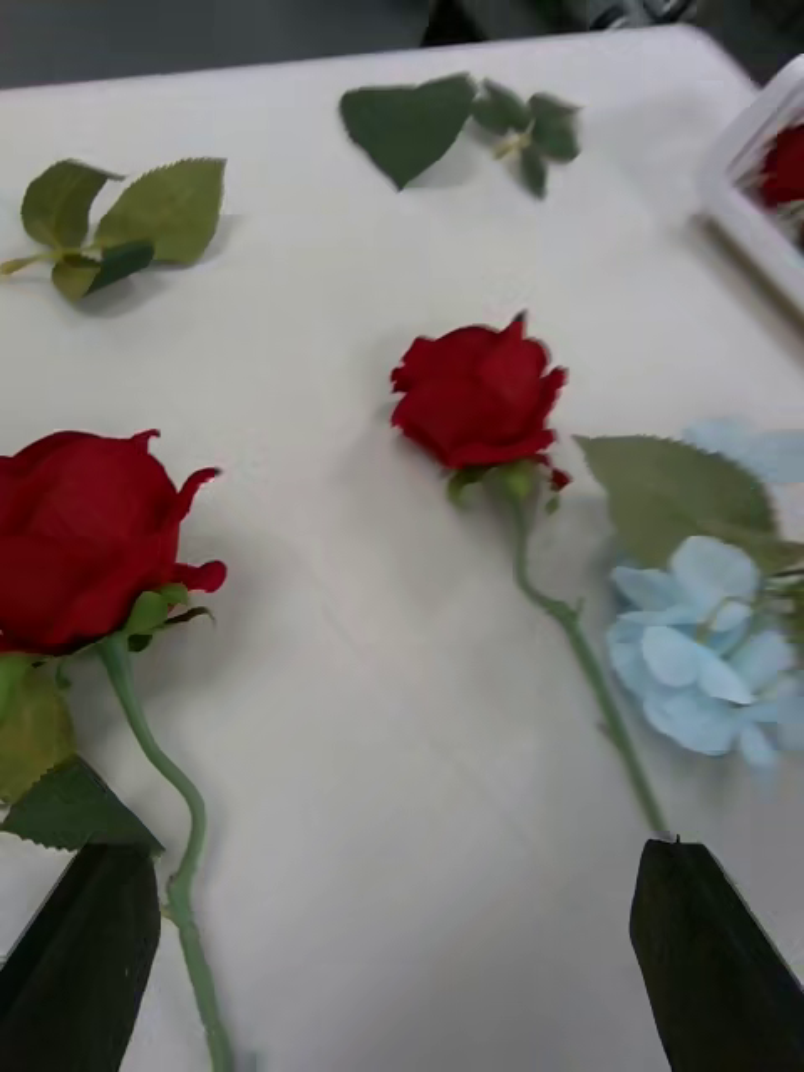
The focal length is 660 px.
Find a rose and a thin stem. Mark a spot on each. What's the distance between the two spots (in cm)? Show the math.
Rose: at (76, 533), depth ≈ 17.7 cm
Thin stem: at (113, 654), depth ≈ 20.4 cm
Difference in the image plane ≈ 3.8 cm
Depth difference = 20.4 − 17.7 = 2.7 cm
Straight-line distance = √(difference in the image plane² + depth difference²) = √(3.8² + 2.7²) = 4.7 cm
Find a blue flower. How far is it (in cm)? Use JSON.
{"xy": [695, 654], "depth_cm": 28.4}
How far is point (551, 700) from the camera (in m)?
0.302
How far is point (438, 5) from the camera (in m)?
1.909
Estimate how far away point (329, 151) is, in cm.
40.3
